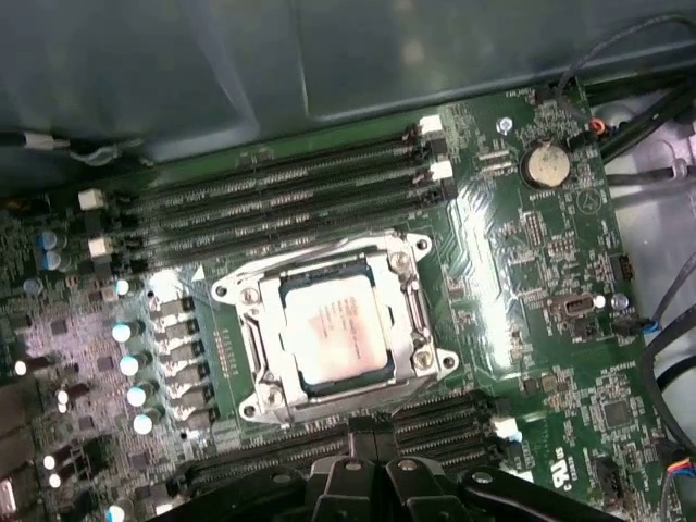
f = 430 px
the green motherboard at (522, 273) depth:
20.4 centimetres.
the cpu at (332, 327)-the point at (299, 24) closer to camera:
The point at (299, 24).
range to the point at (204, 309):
19.6 centimetres.
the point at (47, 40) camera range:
10.5 centimetres.
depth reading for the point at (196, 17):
10.7 centimetres.
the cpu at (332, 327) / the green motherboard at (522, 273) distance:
9.4 centimetres.
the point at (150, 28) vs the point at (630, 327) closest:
The point at (150, 28).
